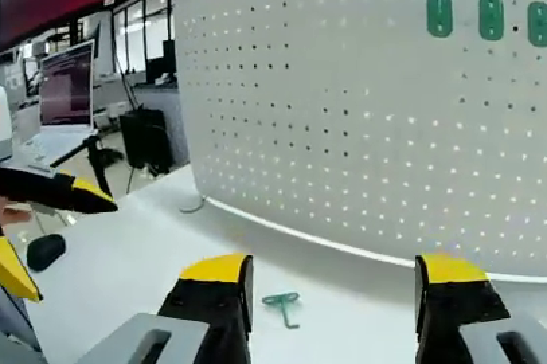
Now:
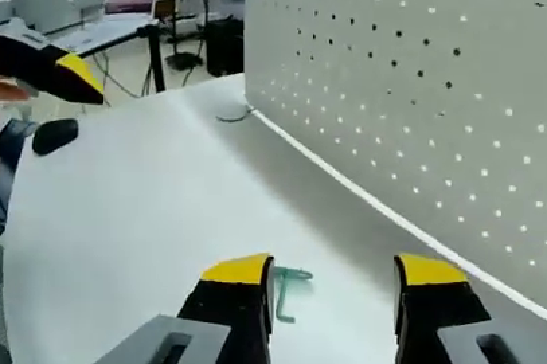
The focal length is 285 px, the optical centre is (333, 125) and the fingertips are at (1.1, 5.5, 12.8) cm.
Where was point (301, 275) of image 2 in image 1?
[290, 297]
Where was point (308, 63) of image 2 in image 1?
[248, 157]
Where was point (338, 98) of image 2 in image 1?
[276, 177]
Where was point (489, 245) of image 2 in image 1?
[442, 248]
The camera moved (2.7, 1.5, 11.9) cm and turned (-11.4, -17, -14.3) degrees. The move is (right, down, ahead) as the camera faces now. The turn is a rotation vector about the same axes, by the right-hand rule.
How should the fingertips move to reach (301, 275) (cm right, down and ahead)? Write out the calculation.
In image 1: (290, 297)
Lens distortion: too large to triangulate
Estimated depth ≈ 20.2 cm
Right of the camera ≈ -2.6 cm
Down from the camera ≈ 11.9 cm
Offset = (right, down, depth) − fingertips = (-2.6, 11.9, 20.2) − (1.1, 5.5, 12.8) = (-3.7, 6.4, 7.4) cm
Between the fingers? no
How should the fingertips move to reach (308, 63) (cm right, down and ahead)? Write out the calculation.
In image 1: (248, 157)
Lens distortion: too large to triangulate
Estimated depth ≈ 31.0 cm
Right of the camera ≈ -2.8 cm
Down from the camera ≈ -6.9 cm
Offset = (right, down, depth) − fingertips = (-2.8, -6.9, 31.0) − (1.1, 5.5, 12.8) = (-3.9, -12.4, 18.2) cm
Between the fingers? no
